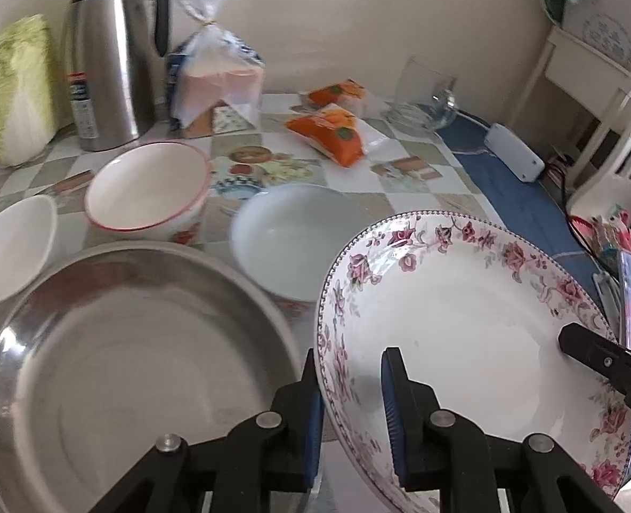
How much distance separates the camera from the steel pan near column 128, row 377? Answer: Its depth is about 18.0cm.
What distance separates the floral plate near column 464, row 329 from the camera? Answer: It's 15.8cm away.
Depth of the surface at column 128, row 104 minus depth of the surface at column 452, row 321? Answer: Something like 18.7cm.
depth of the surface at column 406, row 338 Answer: I'd estimate 14.7cm.
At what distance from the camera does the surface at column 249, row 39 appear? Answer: Somewhere near 42.8cm.
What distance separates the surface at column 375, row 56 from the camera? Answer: I'd say 49.0cm.
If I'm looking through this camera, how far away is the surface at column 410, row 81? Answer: About 43.5cm.
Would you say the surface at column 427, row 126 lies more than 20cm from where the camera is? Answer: yep
